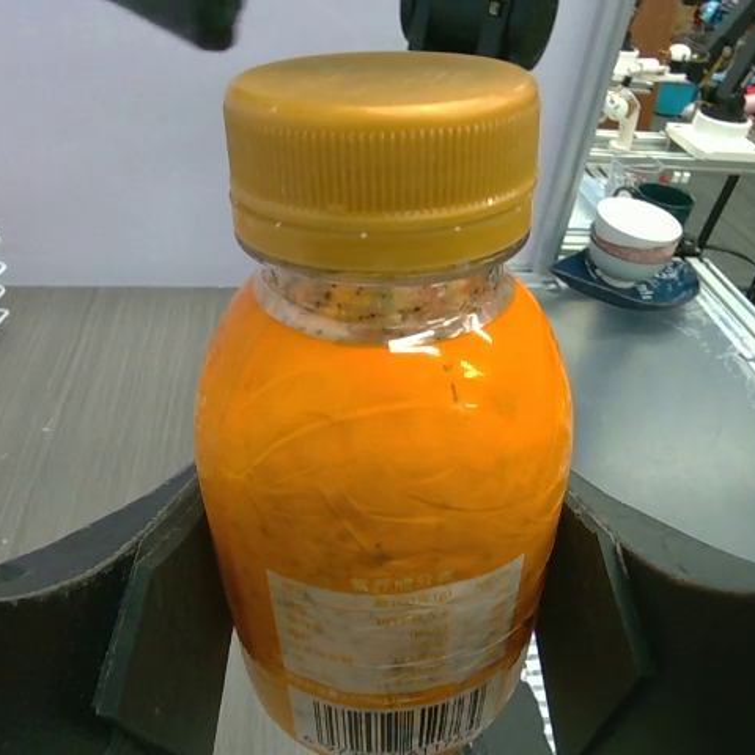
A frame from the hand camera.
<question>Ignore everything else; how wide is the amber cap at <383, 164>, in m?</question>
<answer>0.04m</answer>
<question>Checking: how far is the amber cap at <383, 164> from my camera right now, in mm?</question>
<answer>66mm</answer>
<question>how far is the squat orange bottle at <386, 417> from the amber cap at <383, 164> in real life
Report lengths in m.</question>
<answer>0.03m</answer>
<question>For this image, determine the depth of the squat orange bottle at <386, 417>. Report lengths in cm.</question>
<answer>8cm</answer>
